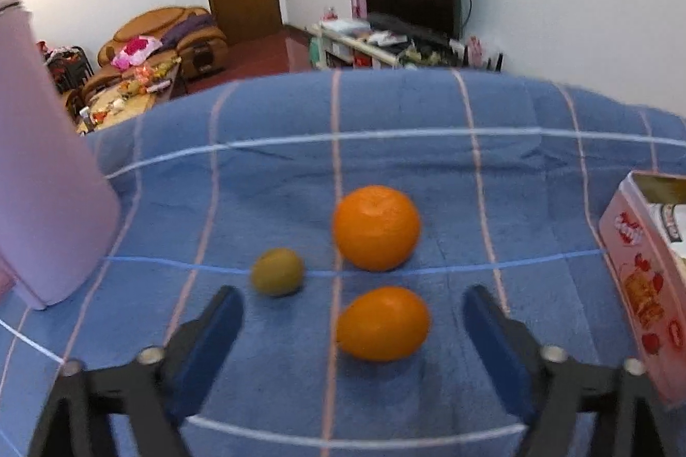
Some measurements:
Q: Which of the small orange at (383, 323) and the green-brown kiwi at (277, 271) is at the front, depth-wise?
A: The small orange, by the look of it.
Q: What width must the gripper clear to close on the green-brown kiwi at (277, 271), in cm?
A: I'd estimate 2.9 centimeters.
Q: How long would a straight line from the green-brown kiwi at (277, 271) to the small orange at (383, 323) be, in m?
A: roughly 0.061 meters
